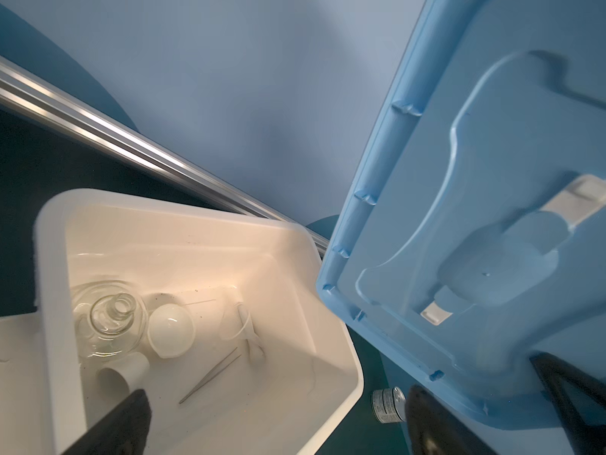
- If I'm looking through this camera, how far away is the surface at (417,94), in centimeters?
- approximately 17.7 cm
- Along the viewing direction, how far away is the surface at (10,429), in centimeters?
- approximately 9.6 cm
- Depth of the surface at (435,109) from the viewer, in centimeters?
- approximately 17.7 cm
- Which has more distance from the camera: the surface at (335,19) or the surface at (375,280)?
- the surface at (335,19)
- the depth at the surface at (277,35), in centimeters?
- approximately 31.0 cm
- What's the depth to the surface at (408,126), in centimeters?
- approximately 18.6 cm
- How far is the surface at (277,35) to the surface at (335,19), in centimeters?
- approximately 6.7 cm
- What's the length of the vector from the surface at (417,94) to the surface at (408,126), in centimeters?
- approximately 1.8 cm
